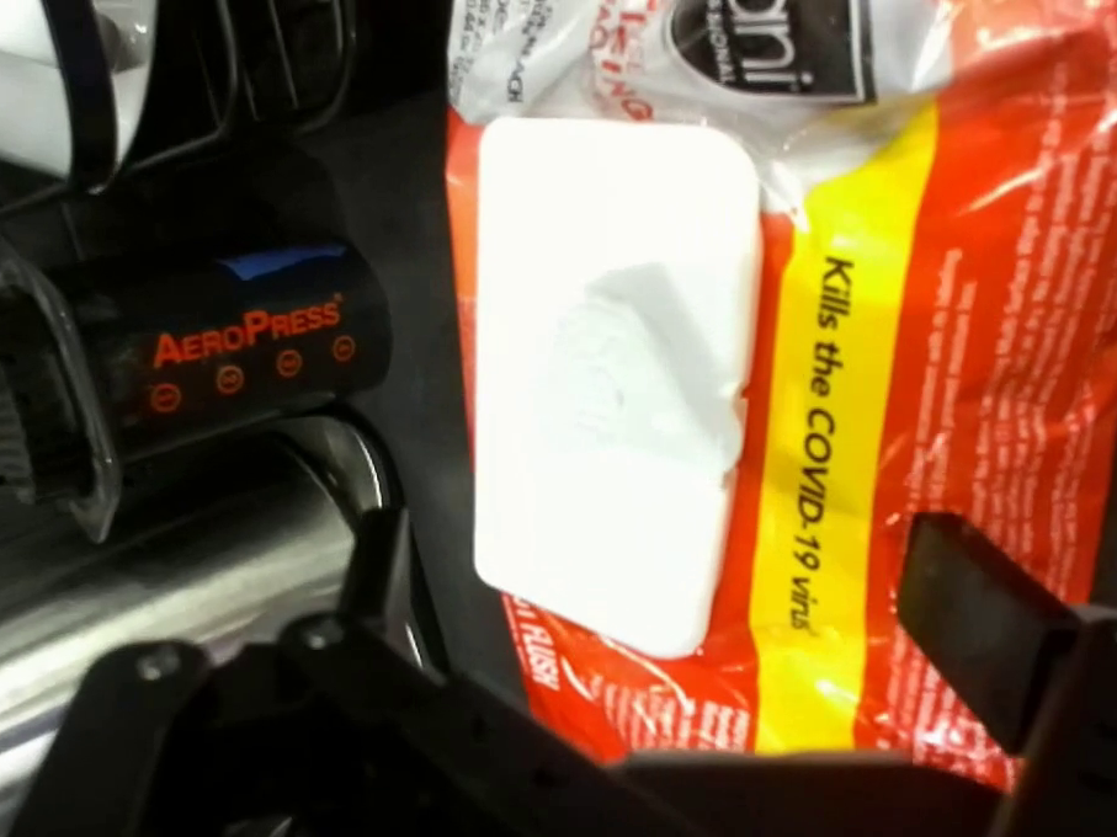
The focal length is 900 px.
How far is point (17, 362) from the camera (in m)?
0.269
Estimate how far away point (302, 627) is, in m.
0.114
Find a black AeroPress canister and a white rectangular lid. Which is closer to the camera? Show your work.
Black AeroPress canister: at (230, 332), depth ~ 30.8 cm
White rectangular lid: at (612, 357), depth ~ 17.6 cm
Comparison: 17.6 < 30.8
Closer to the camera: white rectangular lid
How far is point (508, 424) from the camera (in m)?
0.209
